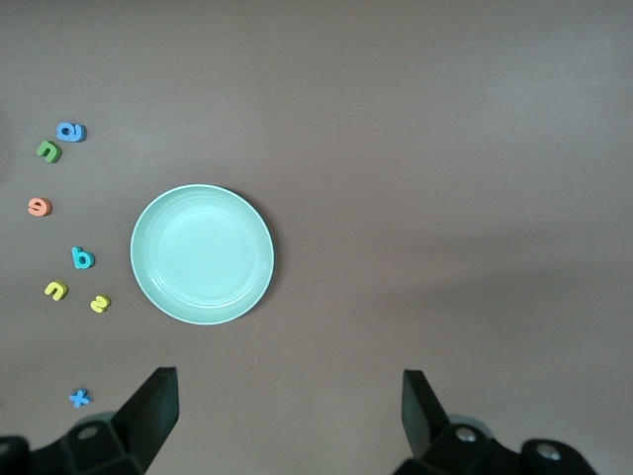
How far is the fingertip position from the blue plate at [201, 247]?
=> roughly 42 cm
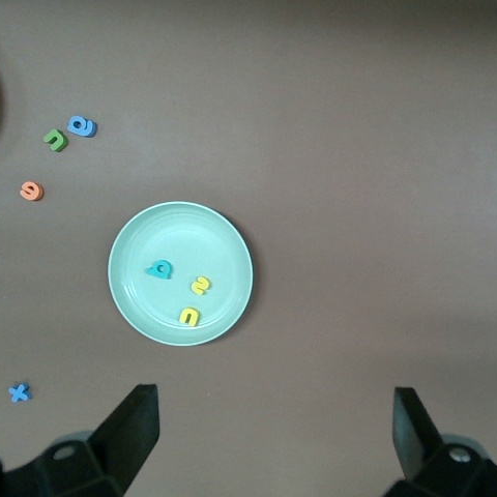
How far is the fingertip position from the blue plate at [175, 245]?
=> roughly 44 cm
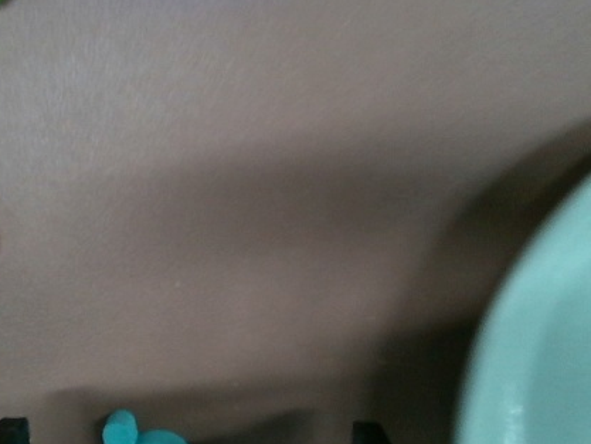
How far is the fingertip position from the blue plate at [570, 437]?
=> roughly 11 cm
